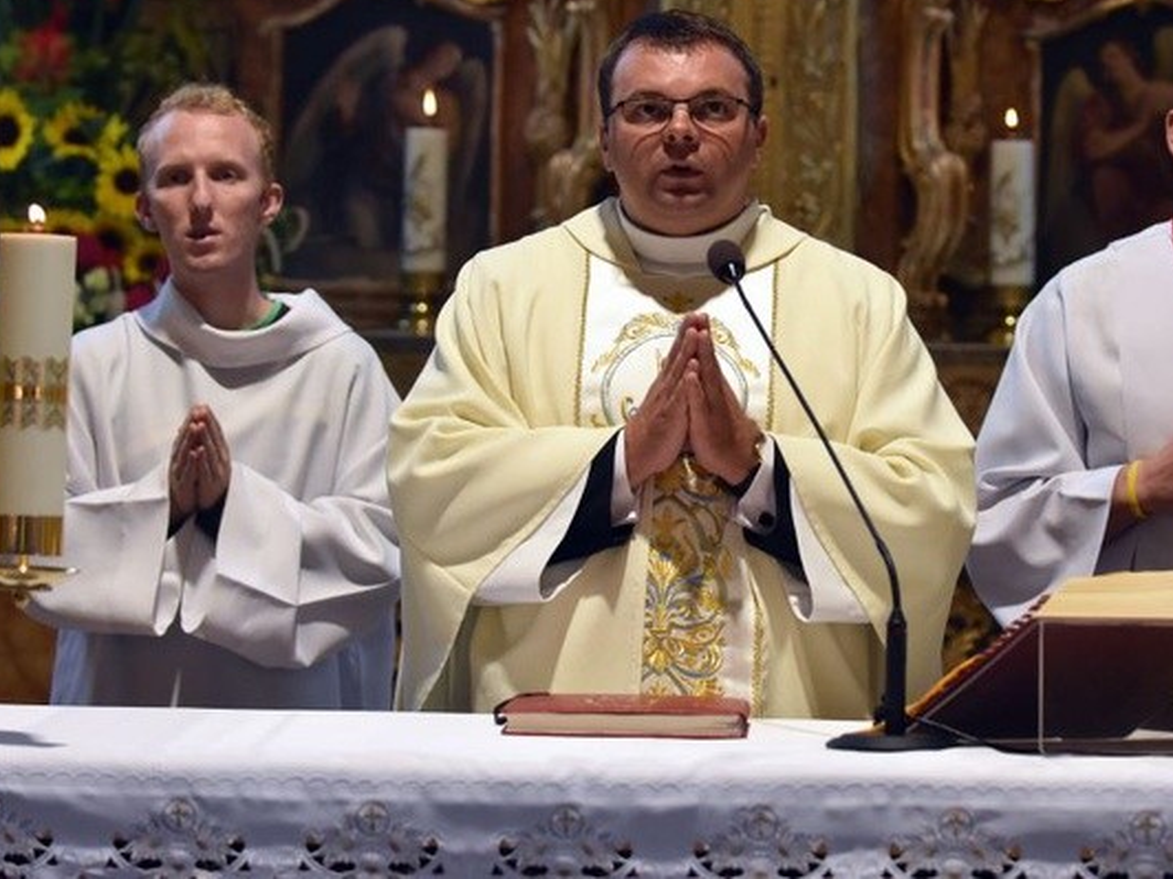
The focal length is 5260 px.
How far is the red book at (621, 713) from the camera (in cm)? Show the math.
Endpoints: (495, 714), (749, 717)
True size ≈ 32.6 cm
Size in the image = √((749 − 495)² + (717 − 714)²) = 254 px
Depth = focal length × true size / size in the image = 5260 × 32.6 / 254 = 675.1 cm
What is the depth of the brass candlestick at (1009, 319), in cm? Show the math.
Endpoints: (1012, 286), (1006, 346)
True size ≈ 15.2 cm
Size in the image = √((1012 − 1006)² + (346 − 286)²) = 60 px
Depth = focal length × true size / size in the image = 5260 × 15.2 / 60 = 1332.5 cm
